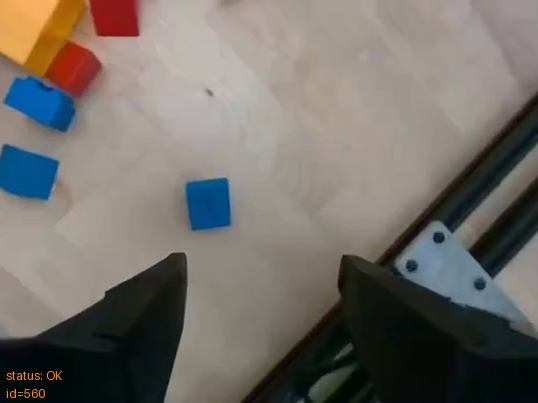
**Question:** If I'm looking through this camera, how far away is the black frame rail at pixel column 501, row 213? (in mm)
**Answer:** 311

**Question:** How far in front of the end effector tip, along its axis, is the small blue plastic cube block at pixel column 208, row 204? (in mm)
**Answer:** 166

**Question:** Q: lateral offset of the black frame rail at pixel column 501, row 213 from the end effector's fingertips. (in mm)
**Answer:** right: 222

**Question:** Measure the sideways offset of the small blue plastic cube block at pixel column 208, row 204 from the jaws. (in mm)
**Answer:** left: 30

